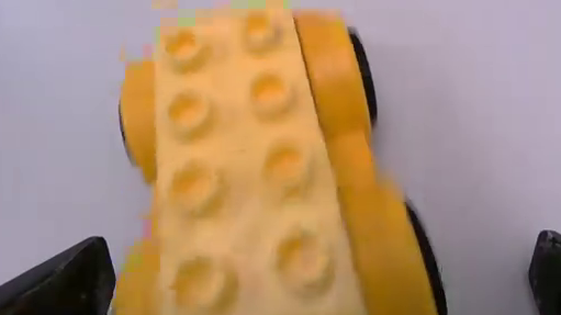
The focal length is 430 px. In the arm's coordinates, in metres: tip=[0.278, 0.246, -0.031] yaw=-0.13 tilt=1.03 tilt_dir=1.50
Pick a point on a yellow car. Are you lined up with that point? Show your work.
Yellow car: pixel (275, 173)
Spot straight below the gripper: (322, 259)
Error right in the picture ≈ -0.005 m
Error up in the picture ≈ 0.008 m
Picture right, in the arm's axes = (cos(yaw), sin(yaw)) = (cos(-0.13), sin(-0.13)) = (0.992, -0.130)
Picture up, in the arm's axes = (-sin(yaw), cos(yaw)) = (0.130, 0.992)
Move = error right · picture right + error up · picture up = -0.005 · (0.992, -0.130) + 0.008 · (0.130, 0.992) = (-0.004, 0.009) m
Goal = tip + move = (0.278, 0.246) + (-0.004, 0.009) = (0.274, 0.255) m
Distance to move = √((-0.004)² + 0.009²) = 0.010 m
Lined up (within 0.02 m)? 0.010 < 0.02, so yes
